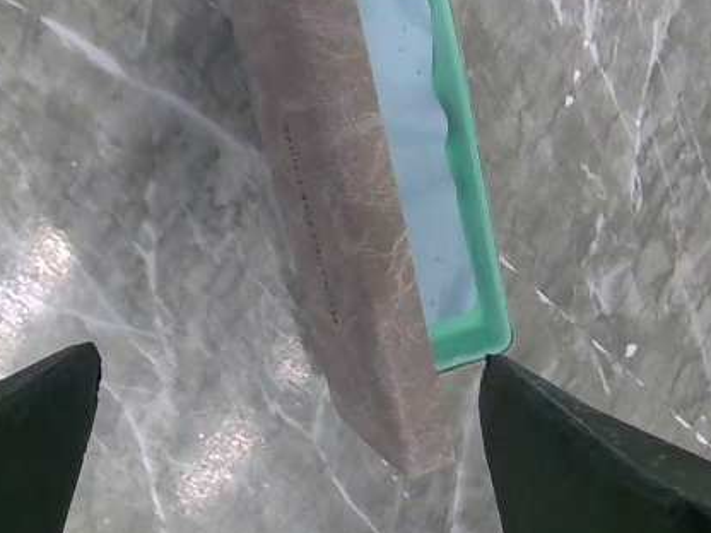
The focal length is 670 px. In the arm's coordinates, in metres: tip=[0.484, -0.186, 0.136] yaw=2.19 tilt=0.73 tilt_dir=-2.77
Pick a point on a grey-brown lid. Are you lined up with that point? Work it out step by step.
Grey-brown lid: pixel (294, 7)
Going straight down, the gripper lands at: (236, 276)
Offset right in the picture ≈ 0.008 m
Offset up in the picture ≈ 0.083 m
Picture right, in the arm's axes = (cos(yaw), sin(yaw)) = (cos(2.19), sin(2.19)) = (-0.580, 0.814)
Picture up, in the arm's axes = (-sin(yaw), cos(yaw)) = (-0.814, -0.580)
Move = offset right × picture right + offset up × picture up = 0.008 × (-0.580, 0.814) + 0.083 × (-0.814, -0.580) = (-0.072, -0.042) m
Goal = tip + move = (0.484, -0.186) + (-0.072, -0.042) = (0.412, -0.228) m
Length of the move = √((-0.072)² + (-0.042)²) = 0.083 m
Lined up (within 0.02 m)? 0.083 ≥ 0.02, so no
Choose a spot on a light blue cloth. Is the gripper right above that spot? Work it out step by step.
Light blue cloth: pixel (397, 26)
Going straight down, the gripper lands at: (236, 276)
Offset right in the picture ≈ 0.061 m
Offset up in the picture ≈ 0.096 m
Picture right, in the arm's axes = (cos(yaw), sin(yaw)) = (cos(2.19), sin(2.19)) = (-0.580, 0.814)
Picture up, in the arm's axes = (-sin(yaw), cos(yaw)) = (-0.814, -0.580)
Move = offset right × picture right + offset up × picture up = 0.061 × (-0.580, 0.814) + 0.096 × (-0.814, -0.580) = (-0.114, -0.006) m
Goal = tip + move = (0.484, -0.186) + (-0.114, -0.006) = (0.370, -0.192) m
Length of the move = √((-0.114)² + (-0.006)²) = 0.114 m
Lined up (within 0.02 m)? 0.114 ≥ 0.02, so no
